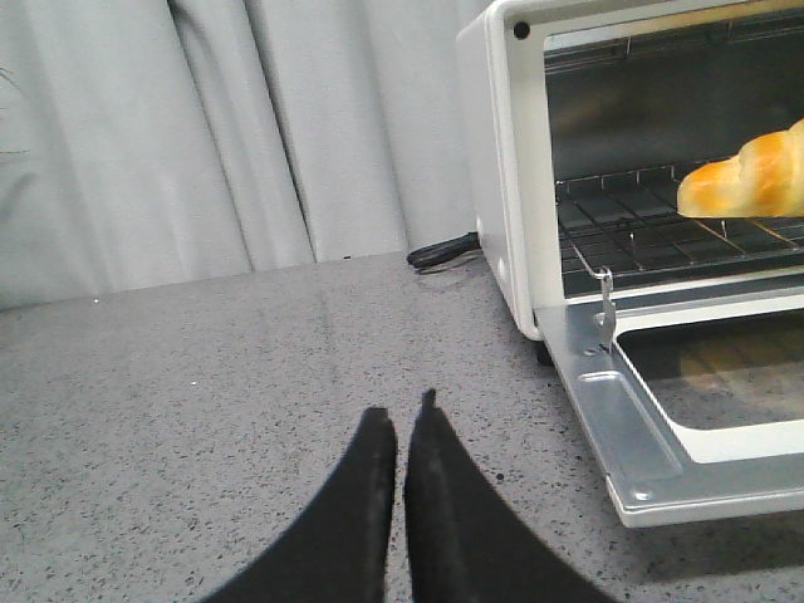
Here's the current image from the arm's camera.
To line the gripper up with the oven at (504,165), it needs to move 55 millimetres to the right.
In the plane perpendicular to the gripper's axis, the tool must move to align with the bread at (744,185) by 174 millimetres to the right and 5 millimetres up.
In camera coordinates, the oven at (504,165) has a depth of 317 millimetres.
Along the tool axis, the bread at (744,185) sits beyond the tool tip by 209 millimetres.
